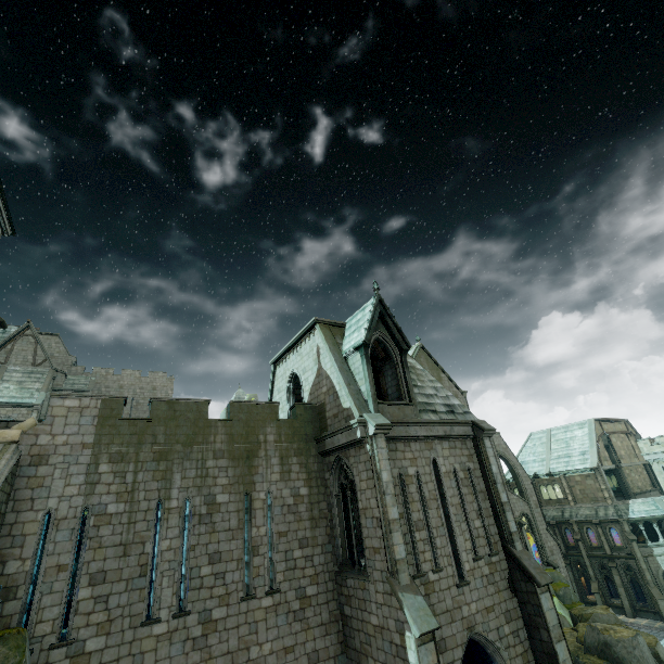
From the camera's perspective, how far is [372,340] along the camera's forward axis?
16.9 metres

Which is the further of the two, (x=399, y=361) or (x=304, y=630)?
(x=399, y=361)

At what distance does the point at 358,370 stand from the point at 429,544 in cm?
744

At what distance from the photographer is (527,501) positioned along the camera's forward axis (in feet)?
132

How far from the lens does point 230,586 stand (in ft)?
41.2

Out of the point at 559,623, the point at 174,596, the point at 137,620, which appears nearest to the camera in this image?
the point at 137,620

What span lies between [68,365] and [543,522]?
197 ft

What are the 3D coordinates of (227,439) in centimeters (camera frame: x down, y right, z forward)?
(465, -445, 1473)

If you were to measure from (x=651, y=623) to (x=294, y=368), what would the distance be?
4576cm

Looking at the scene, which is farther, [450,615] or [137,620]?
[450,615]

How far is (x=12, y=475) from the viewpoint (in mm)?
10547

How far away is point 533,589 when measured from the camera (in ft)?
46.1

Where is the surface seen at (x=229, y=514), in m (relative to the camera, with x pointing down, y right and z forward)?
(7.21, -4.01, 13.53)

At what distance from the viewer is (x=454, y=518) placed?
1472cm

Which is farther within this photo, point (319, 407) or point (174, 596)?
point (319, 407)

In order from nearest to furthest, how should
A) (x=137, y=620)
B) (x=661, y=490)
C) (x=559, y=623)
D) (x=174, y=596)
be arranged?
(x=137, y=620) → (x=174, y=596) → (x=559, y=623) → (x=661, y=490)

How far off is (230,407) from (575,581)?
50.0 metres

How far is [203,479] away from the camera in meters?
13.6

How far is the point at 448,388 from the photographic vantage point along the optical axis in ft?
138

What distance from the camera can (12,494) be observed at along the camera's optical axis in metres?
10.7

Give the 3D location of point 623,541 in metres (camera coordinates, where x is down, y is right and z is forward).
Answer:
(23.39, 32.25, 38.55)

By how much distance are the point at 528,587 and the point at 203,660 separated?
12.6 metres

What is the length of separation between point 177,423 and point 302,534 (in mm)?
6964
